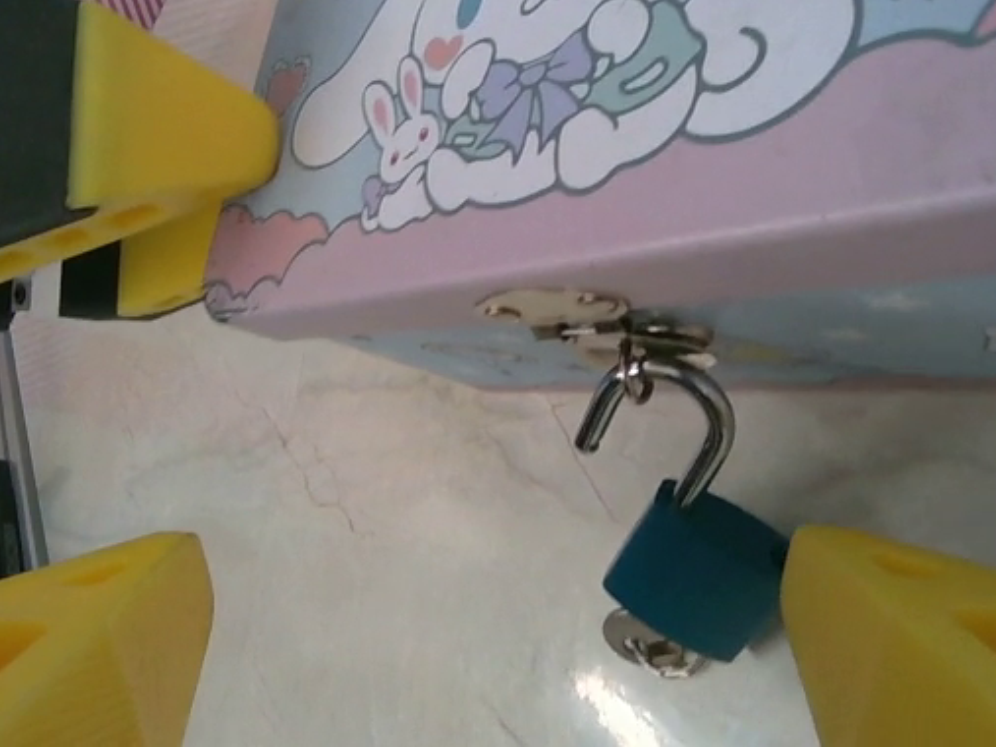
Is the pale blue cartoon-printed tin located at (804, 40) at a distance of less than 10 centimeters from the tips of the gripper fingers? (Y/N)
Y
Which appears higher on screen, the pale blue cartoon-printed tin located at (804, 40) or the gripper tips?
The pale blue cartoon-printed tin located at (804, 40) is higher in the photo.
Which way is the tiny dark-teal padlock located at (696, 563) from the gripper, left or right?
My answer: right.
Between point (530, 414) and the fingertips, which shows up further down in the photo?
The fingertips are further down in the photo.
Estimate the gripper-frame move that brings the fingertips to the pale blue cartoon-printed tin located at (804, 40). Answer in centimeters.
Go 2.9 centimeters to the right, 6.1 centimeters up and 0.7 centimeters forward.
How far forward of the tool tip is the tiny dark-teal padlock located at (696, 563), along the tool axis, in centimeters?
That'd be 1.8 centimeters.
